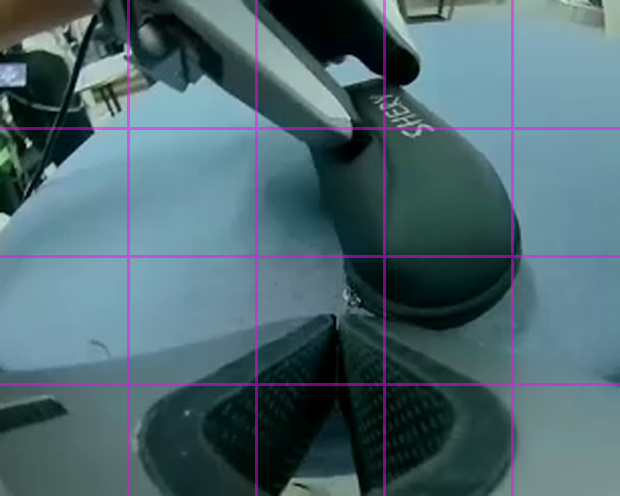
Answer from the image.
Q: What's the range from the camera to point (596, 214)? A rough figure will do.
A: Estimated at 13 centimetres.
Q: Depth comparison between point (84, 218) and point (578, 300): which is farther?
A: I think point (84, 218).
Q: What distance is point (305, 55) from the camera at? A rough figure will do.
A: 10 centimetres.
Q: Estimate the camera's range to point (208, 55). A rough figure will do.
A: It's roughly 10 centimetres from the lens.
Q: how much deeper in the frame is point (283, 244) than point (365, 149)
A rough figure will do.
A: 6 centimetres.
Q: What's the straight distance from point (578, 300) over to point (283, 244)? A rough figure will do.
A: It's about 15 centimetres.
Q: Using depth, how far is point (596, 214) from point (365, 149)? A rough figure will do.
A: My estimate is 14 centimetres.
